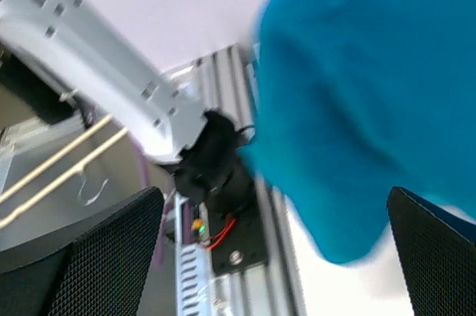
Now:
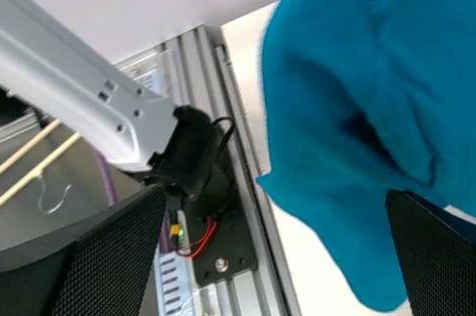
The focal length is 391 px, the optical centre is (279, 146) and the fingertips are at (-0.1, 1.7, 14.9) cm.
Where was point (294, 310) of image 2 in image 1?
[299, 303]
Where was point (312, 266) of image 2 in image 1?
[318, 265]
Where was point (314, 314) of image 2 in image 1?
[317, 308]
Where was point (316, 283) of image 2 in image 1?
[321, 281]
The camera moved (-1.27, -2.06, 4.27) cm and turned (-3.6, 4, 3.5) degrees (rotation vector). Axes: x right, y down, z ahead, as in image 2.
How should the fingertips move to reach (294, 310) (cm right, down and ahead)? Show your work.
In image 1: (299, 303)
Lens distortion: small
Corrected for the turn = (299, 303) rotated by (3.6, -4, -3.5) degrees = (280, 274)
Parallax in y = 274 - 310 = -36 px
Pixels from centre = 274 - 146 = 128 px
Depth = (focal length · move down - pixels from centre · move ahead) / parallax = (391 · (-2.06) - 128 · 4.27) / (-36) = (-805.46 - 546.56) / (-36) = -1352.02 / (-36) = 37.6 cm
Right of the camera ≈ 1.4 cm
Down from the camera ≈ 15.9 cm
Offset = (right, down, depth) - fingertips = (1.4, 15.9, 37.6) - (-0.1, 1.7, 14.9) = (1.5, 14.2, 22.7) cm
Would closing now pinch that exact spot? no
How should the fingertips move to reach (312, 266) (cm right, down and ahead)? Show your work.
In image 1: (318, 265)
Lens distortion: small
Corrected for the turn = (318, 265) rotated by (3.6, -4, -3.5) degrees = (296, 236)
Parallax in y = 236 - 266 = -30 px
Pixels from centre = 236 - 146 = 90 px
Depth = (focal length · move down - pixels from centre · move ahead) / parallax = (391 · (-2.06) - 90 · 4.27) / (-30) = (-805.46 - 384.3) / (-30) = -1189.76 / (-30) = 39.7 cm
Right of the camera = (x - centre x) · depth / focal length = (312 - 279) · 39.7 / 391 = 3.4 cm
Down from the camera = (y - centre y) · depth / focal length = (266 - 146) · 39.7 / 391 = 12.2 cm
Offset = (right, down, depth) - fingertips = (3.4, 12.2, 39.7) - (-0.1, 1.7, 14.9) = (3.5, 10.5, 24.8) cm
Would closing now pinch that exact spot? no
